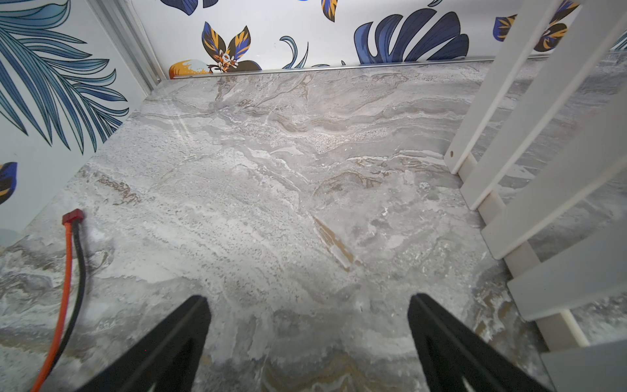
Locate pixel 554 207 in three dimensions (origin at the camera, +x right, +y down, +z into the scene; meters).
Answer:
(0.128, 0.012, 0.114)

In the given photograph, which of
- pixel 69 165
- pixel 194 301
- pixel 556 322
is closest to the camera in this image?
pixel 194 301

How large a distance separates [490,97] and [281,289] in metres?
0.20

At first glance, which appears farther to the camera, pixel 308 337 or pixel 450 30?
pixel 450 30

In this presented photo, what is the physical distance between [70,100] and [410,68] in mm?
451

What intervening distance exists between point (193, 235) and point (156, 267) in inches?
1.25

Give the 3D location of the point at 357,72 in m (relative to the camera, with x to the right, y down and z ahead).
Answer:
(0.078, -0.165, 0.348)

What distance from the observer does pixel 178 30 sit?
37.1cm

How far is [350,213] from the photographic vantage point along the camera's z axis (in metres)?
0.19

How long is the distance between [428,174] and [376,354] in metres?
0.15

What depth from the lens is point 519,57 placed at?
12.9cm

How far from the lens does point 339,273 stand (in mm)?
159

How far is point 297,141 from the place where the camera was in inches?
9.97

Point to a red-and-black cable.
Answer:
(67,271)

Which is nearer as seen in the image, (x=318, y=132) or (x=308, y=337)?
(x=308, y=337)

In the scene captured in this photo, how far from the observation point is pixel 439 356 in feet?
0.26

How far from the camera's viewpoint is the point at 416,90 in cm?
30.2

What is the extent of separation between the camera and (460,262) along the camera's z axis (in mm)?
158
